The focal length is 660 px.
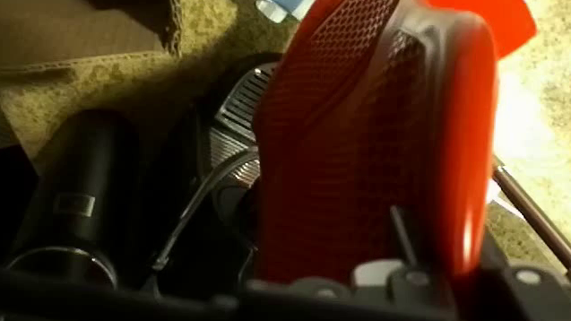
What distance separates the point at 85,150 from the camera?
1.783 feet

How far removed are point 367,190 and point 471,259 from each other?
4.5cm

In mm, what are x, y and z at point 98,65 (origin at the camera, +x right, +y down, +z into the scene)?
(-164, -83, 588)

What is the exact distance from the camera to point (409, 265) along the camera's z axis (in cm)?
13.2

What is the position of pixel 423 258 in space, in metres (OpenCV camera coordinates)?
(0.029, 0.021, 0.135)

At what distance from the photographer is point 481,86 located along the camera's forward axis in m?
0.150

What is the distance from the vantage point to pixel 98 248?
0.431 metres

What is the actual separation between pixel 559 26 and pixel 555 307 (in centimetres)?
58.0

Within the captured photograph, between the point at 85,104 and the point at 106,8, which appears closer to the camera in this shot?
the point at 106,8

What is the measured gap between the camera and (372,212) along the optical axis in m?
0.173

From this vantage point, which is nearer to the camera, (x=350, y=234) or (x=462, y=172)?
(x=462, y=172)

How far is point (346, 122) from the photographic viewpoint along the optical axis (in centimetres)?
19.3

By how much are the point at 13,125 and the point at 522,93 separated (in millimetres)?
487

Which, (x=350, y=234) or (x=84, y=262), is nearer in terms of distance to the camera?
(x=350, y=234)

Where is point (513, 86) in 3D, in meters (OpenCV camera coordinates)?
(0.228, -0.074, 0.652)

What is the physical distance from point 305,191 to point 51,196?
1.082ft

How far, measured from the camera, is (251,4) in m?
0.574

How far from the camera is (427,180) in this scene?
0.149 metres

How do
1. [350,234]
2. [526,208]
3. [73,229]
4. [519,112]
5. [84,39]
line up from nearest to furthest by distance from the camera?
[350,234] < [84,39] < [73,229] < [526,208] < [519,112]

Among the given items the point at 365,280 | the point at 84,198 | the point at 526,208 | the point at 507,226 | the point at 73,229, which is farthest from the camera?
the point at 507,226

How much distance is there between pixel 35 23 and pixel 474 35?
287 millimetres

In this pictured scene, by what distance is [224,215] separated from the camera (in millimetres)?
448

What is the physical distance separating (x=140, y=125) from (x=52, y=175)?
12.3 centimetres
